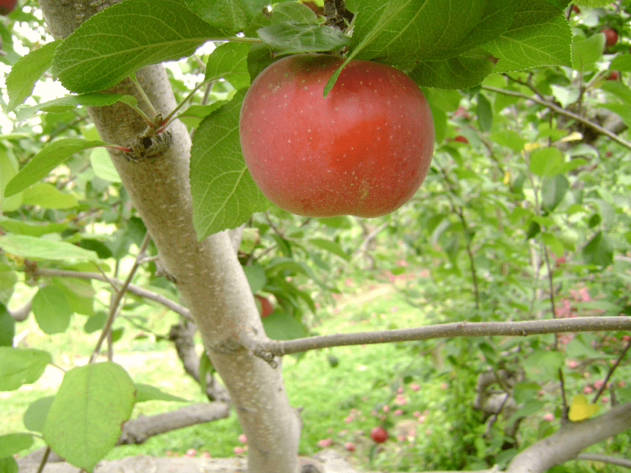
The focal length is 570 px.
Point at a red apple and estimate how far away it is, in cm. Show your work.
Location: (336, 135)
Edge pixels: (239, 121), (432, 151)
Apparent size = sqrt((432 - 239)^2 + (151 - 121)^2) = 195 px
Physical size ≈ 7.6 cm
Depth = focal length * physical size / apparent size = 570 * 7.6 / 195 = 22.2 cm
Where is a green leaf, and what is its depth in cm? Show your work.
Location: (221, 174)
Edge pixels: (220, 108), (222, 230)
Apparent size = sqrt((222 - 220)^2 + (230 - 108)^2) = 122 px
Physical size ≈ 5.5 cm
Depth = focal length * physical size / apparent size = 570 * 5.5 / 122 = 25.7 cm
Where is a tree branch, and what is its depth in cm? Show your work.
Location: (119, 282)
Edge pixels: (35, 268), (189, 311)
Apparent size = sqrt((189 - 35)^2 + (311 - 268)^2) = 160 px
Physical size ≈ 12.5 cm
Depth = focal length * physical size / apparent size = 570 * 12.5 / 160 = 44.5 cm
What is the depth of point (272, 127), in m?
0.220
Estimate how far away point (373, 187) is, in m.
0.226
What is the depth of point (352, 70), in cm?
21.6
